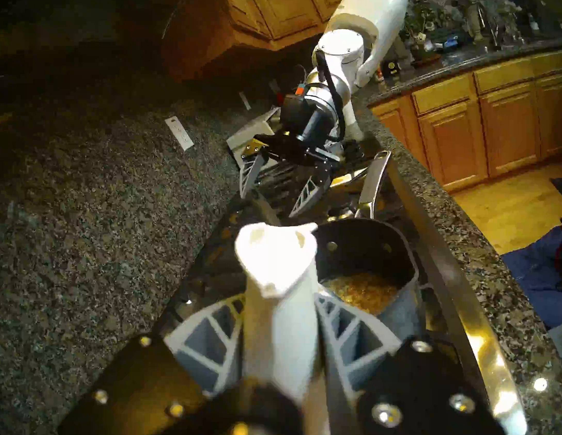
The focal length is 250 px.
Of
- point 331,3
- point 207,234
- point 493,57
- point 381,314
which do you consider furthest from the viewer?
point 331,3

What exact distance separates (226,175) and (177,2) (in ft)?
2.013

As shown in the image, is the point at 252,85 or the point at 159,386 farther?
the point at 252,85

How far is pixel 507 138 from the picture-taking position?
54.16 inches

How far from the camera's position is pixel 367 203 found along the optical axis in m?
0.287

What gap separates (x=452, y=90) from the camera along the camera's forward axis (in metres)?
1.306

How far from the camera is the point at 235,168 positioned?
3.603ft

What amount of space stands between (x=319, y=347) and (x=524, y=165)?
7.128 feet

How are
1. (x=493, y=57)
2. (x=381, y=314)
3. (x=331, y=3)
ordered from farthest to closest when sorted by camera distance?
(x=331, y=3) → (x=493, y=57) → (x=381, y=314)

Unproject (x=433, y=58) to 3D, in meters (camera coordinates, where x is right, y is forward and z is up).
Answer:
(1.006, 1.481, 1.056)

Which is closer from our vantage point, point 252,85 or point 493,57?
point 493,57

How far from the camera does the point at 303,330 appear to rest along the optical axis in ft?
0.274

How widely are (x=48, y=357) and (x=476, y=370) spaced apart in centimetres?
54.1

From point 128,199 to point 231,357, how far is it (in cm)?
59.4

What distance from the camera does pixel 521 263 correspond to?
3.339ft

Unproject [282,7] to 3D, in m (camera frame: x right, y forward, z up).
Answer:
(0.004, 1.338, 1.226)

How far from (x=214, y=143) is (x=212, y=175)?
169 millimetres

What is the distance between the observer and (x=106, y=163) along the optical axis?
20.77 inches

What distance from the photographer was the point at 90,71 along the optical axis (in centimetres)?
53.5

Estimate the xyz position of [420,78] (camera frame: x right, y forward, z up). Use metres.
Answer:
(0.796, 1.326, 0.803)

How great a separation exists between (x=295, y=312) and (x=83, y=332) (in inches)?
18.68

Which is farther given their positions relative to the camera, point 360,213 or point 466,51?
point 466,51

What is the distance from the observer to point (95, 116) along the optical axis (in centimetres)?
52.8
